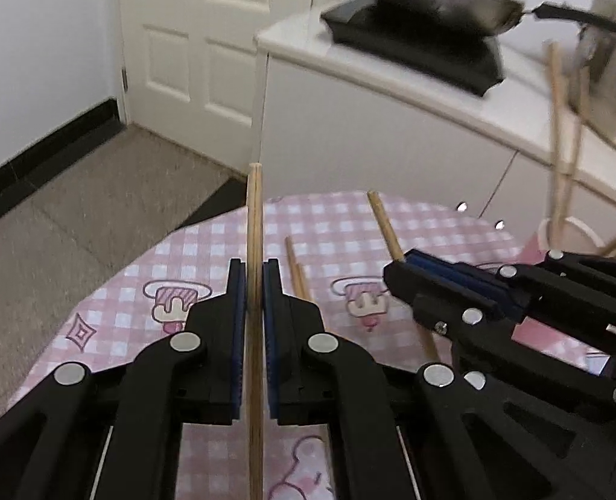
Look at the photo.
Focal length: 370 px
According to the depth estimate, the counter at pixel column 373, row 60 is 47 centimetres from the camera.
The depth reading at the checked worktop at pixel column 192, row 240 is 31 centimetres.
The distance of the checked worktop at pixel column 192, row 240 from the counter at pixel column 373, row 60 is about 36 centimetres.
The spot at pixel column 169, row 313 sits 27 centimetres from the camera.
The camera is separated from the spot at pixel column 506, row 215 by 49 centimetres.
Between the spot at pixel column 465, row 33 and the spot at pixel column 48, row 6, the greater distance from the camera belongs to the spot at pixel column 48, row 6.
